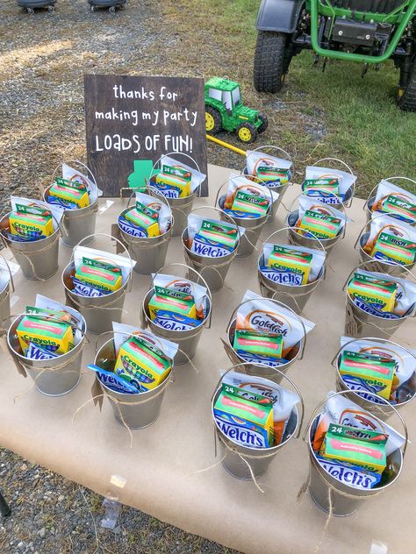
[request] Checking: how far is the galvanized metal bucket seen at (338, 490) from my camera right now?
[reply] 75.7 cm
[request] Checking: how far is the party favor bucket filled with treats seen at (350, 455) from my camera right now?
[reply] 77.2 cm
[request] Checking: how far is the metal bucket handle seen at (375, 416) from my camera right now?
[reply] 79.3 cm
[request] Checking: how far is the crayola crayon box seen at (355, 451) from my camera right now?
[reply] 77.4 cm
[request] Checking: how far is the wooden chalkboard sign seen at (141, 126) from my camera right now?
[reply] 136.4 cm
